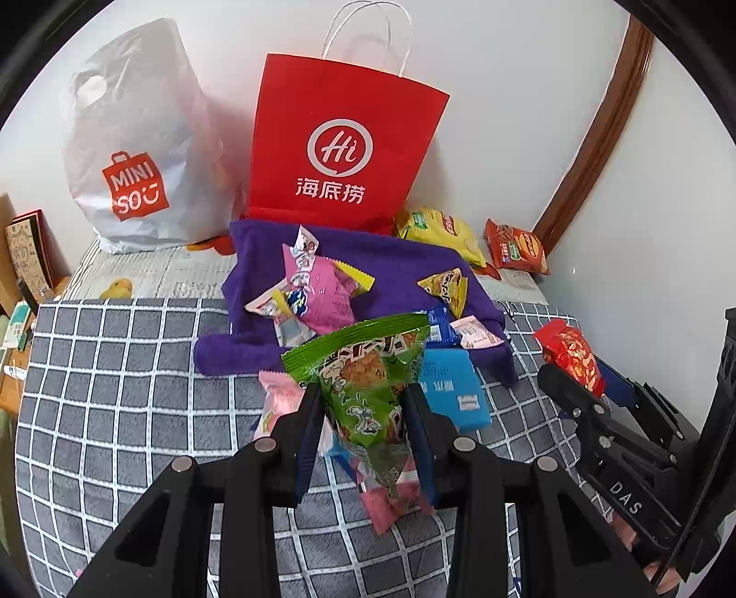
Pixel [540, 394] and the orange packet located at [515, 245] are 35.7 centimeters apart.
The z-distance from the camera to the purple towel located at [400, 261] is 43.5 centimeters.
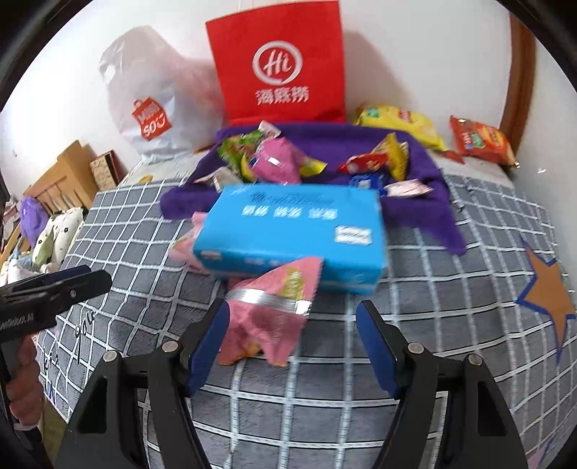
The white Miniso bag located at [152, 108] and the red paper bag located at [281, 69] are 26.4 centimeters apart.
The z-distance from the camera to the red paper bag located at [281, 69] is 29.1 centimeters.
